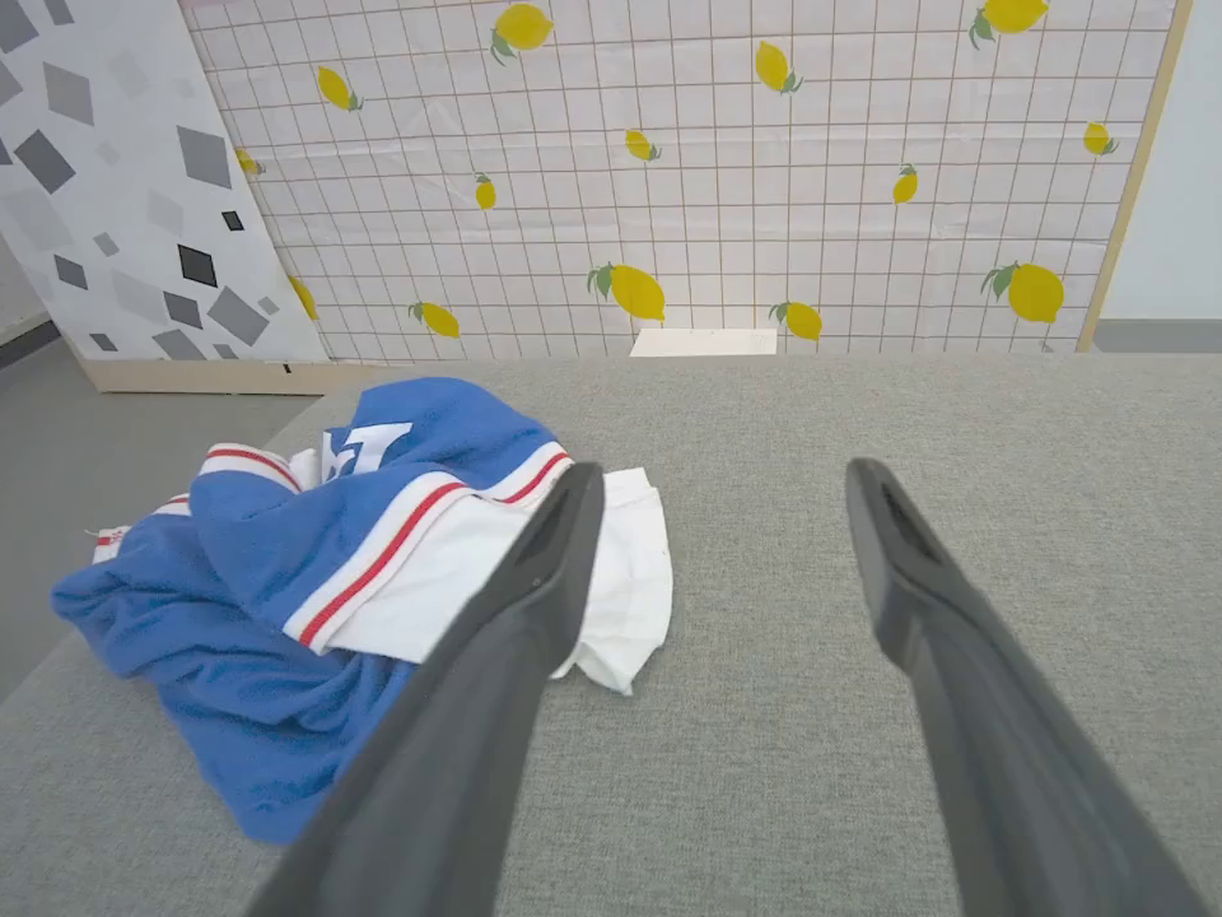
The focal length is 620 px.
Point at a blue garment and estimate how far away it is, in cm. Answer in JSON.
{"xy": [243, 571], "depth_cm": 21.2}
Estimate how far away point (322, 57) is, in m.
0.803
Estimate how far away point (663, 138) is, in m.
0.824
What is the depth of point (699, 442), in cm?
35.7
